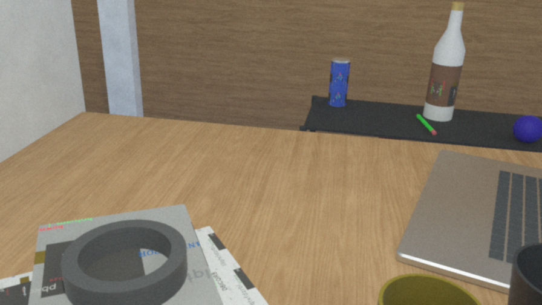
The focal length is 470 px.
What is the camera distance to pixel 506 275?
20.83 inches

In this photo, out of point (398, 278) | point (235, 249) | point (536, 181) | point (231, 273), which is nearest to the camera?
point (398, 278)

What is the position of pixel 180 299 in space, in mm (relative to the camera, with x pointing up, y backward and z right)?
(-119, -385, -73)

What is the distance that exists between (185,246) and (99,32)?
8.157ft

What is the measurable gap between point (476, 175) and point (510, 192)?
63 millimetres

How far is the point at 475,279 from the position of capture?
1.727 ft

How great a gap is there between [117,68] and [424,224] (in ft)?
3.419

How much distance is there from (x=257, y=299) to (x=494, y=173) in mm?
513

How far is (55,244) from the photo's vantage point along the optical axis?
447 millimetres

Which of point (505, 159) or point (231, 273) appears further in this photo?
point (505, 159)

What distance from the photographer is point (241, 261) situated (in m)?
0.555

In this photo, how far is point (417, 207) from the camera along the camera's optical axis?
0.657 meters

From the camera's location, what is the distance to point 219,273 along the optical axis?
0.455 m

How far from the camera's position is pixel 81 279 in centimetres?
36.7

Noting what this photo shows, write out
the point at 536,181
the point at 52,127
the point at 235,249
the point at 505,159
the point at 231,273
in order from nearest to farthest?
the point at 231,273
the point at 235,249
the point at 536,181
the point at 505,159
the point at 52,127

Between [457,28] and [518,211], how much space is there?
682 millimetres

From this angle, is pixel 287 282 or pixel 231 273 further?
pixel 287 282

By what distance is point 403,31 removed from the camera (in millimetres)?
2307

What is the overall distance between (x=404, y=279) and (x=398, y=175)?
41.3cm

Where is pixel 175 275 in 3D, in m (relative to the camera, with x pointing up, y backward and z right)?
(-0.100, -0.385, -0.077)

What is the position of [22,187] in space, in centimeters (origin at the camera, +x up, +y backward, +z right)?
(-5.2, -69.6, -36.4)

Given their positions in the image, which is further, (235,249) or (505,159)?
(505,159)

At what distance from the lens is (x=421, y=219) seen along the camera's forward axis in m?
0.630
